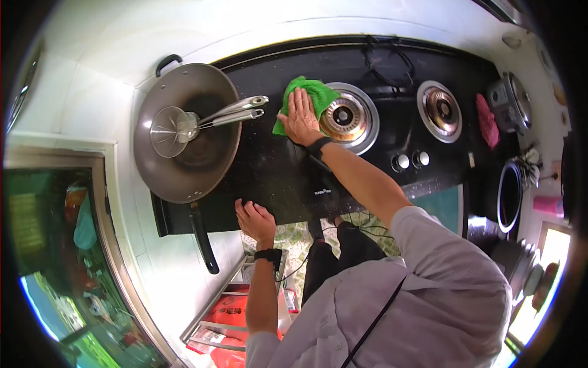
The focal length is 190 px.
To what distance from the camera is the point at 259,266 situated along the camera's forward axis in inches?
17.71

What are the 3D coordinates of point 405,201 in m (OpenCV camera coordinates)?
(0.206, 0.039, 0.288)

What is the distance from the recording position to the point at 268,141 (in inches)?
21.55

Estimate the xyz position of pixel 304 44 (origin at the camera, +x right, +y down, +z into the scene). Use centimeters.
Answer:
(4.9, -45.6, 51.3)

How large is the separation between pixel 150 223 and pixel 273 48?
0.743 m

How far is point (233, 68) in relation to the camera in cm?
54.9

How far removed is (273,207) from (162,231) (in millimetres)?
440

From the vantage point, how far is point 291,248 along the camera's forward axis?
1334 mm

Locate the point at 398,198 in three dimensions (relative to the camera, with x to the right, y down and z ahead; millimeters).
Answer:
(192, 34, 295)

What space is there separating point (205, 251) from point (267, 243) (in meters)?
0.177

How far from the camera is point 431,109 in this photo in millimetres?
466

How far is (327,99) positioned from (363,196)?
11.56 inches

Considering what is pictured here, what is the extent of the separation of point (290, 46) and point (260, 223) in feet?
1.888

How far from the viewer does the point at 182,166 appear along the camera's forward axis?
489 mm

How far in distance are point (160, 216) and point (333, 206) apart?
60.9 cm

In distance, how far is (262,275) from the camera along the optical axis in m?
0.426

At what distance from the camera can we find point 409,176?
50.4cm

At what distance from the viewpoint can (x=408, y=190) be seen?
0.511m
